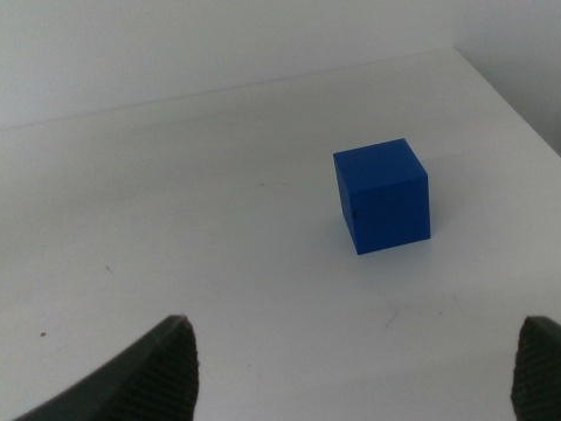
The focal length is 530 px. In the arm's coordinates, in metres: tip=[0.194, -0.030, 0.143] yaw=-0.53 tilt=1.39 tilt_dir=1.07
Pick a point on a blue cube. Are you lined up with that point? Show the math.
Blue cube: pixel (382, 194)
Where the gripper would land, going straight down: below the image
Gap right in the image ≈ 0.015 m
Gap up in the image ≈ 0.198 m
Image right, in the arm's axes = (cos(yaw), sin(yaw)) = (cos(-0.53), sin(-0.53)) = (0.863, -0.506)
Image up, in the arm's axes = (-sin(yaw), cos(yaw)) = (0.506, 0.863)
Move = gap right × image right + gap up × image up = 0.015 × (0.863, -0.506) + 0.198 × (0.506, 0.863) = (0.113, 0.163) m
Target = tip + move = (0.194, -0.030) + (0.113, 0.163) = (0.307, 0.133) m
Length of the move = √(0.113² + 0.163²) = 0.198 m
Lined up (within 0.02 m)? 0.198 ≥ 0.02, so no
